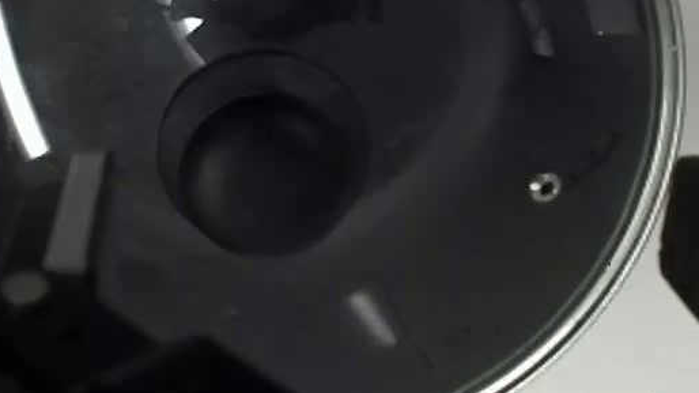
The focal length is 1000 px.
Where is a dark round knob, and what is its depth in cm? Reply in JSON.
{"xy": [268, 167], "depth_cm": 25.1}
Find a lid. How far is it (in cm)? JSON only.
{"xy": [412, 106], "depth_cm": 39.6}
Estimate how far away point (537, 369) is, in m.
0.317
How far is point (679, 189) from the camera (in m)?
0.158
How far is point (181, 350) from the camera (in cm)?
9.8
